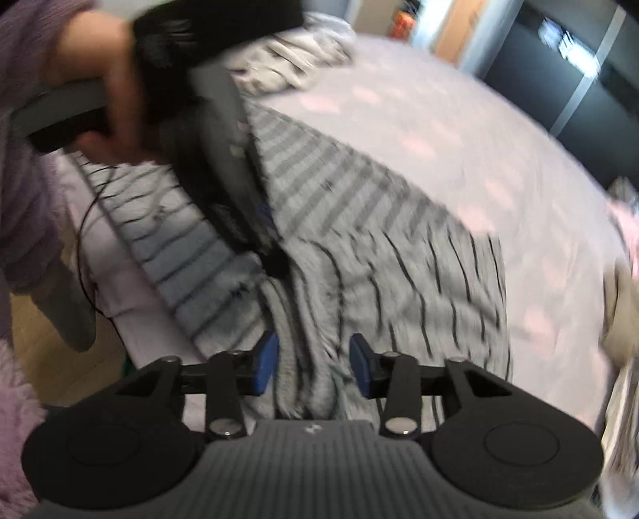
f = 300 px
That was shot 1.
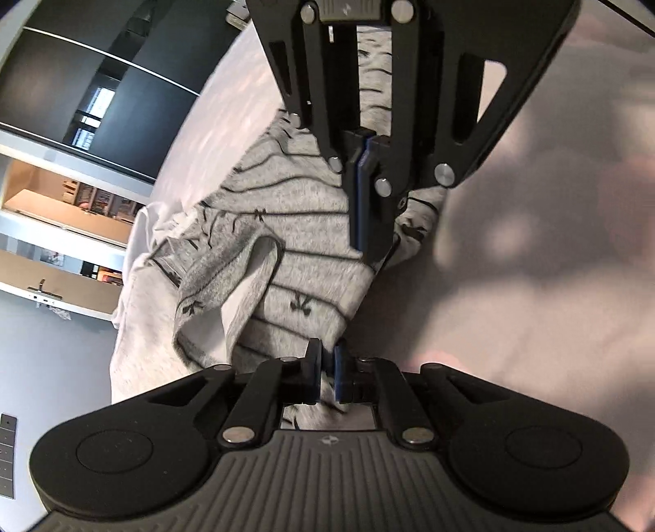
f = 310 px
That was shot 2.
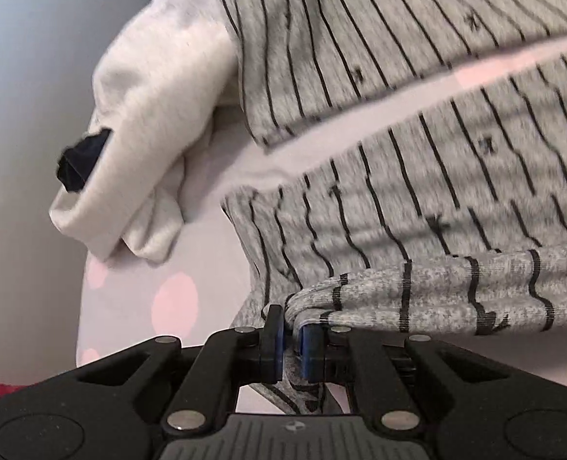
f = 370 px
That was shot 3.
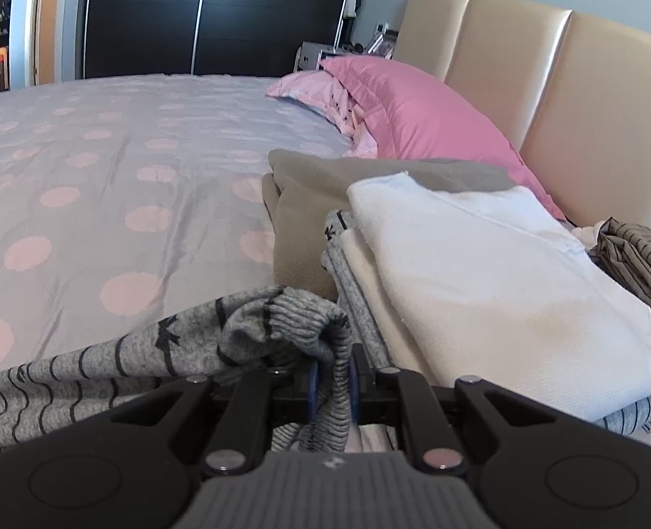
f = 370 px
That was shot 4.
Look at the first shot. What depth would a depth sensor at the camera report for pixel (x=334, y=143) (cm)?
32.7 centimetres
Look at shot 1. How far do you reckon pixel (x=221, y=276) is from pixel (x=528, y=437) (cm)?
19.6 centimetres
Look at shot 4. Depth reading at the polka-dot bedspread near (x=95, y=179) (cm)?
52.5 centimetres
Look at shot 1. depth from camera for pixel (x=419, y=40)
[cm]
256.1 centimetres
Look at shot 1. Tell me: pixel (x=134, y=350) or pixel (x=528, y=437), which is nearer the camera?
pixel (x=528, y=437)
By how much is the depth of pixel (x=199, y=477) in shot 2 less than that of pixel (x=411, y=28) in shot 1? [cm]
248.7 centimetres
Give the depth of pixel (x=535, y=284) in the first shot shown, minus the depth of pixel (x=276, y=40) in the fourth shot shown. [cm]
-173.5 centimetres
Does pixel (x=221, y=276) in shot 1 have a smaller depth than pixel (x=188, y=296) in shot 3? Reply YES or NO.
YES
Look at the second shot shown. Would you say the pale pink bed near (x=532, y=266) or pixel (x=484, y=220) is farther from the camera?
pixel (x=484, y=220)
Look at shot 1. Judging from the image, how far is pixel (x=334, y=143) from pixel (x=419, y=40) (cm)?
355.2 centimetres
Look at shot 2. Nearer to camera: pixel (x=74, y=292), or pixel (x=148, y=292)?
pixel (x=148, y=292)
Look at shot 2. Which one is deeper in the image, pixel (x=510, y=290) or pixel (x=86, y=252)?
pixel (x=86, y=252)
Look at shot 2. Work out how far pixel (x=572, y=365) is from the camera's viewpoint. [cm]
11.5 centimetres
